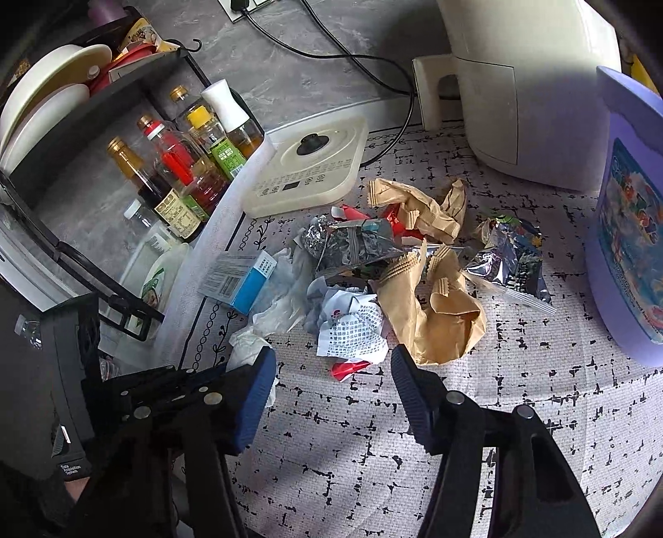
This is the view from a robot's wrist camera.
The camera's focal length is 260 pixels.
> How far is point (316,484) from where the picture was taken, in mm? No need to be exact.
The estimated depth of point (316,484) from the camera is 142 millimetres.
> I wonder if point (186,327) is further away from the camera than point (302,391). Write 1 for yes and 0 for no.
1
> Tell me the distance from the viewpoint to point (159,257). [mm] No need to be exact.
The distance between the lens and point (159,257) is 407 millimetres.
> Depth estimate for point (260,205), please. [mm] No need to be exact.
The distance between the lens and point (260,205) is 317 millimetres.
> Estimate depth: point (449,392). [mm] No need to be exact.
Point (449,392) sits 77 millimetres from the camera.
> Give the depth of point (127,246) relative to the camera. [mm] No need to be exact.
The estimated depth of point (127,246) from the camera is 380 millimetres.
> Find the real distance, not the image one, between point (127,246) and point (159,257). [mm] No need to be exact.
The 3D distance between point (127,246) and point (159,257) comes to 81 millimetres.
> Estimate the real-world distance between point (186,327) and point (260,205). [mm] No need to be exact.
The distance of point (186,327) from point (260,205) is about 187 millimetres.
